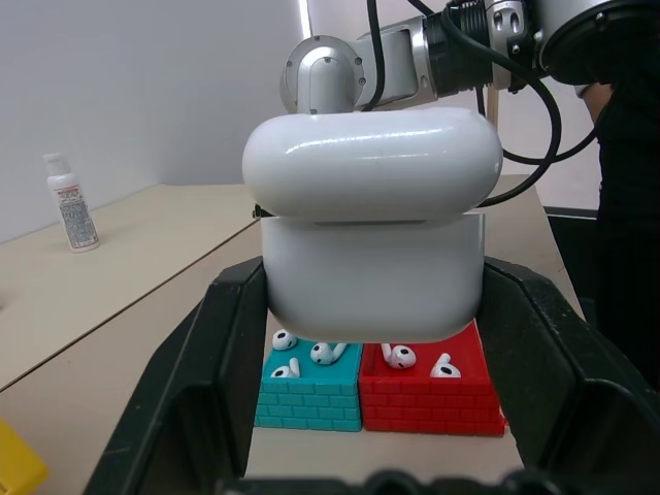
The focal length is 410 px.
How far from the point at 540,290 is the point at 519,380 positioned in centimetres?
1.7

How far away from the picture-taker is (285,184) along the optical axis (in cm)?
7.5

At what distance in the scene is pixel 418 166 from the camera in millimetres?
71

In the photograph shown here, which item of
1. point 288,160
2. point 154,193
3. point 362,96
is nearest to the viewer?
point 288,160

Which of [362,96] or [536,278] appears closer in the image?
[536,278]

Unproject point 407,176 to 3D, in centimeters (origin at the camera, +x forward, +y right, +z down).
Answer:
(7.2, 1.4, -1.4)

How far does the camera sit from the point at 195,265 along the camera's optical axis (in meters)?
0.46

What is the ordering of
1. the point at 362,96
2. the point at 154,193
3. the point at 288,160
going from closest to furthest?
the point at 288,160
the point at 362,96
the point at 154,193

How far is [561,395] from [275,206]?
0.189 ft

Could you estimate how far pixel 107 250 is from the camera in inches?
21.50

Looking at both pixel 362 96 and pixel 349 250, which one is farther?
pixel 362 96

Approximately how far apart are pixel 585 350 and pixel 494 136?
39mm

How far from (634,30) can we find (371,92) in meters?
0.16

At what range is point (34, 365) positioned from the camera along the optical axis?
308mm

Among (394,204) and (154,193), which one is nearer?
(394,204)

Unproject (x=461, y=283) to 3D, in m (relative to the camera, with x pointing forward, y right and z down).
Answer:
(0.085, 0.028, 0.006)

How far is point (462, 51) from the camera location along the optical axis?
27.2 cm

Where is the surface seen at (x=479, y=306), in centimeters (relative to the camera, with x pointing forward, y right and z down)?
(9.0, 3.3, 1.2)

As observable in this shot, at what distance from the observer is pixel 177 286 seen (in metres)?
0.42

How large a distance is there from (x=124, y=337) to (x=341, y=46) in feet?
0.92

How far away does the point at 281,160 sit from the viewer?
0.07 m

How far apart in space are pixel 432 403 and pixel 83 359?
10.29 inches

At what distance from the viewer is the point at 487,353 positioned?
0.09 metres
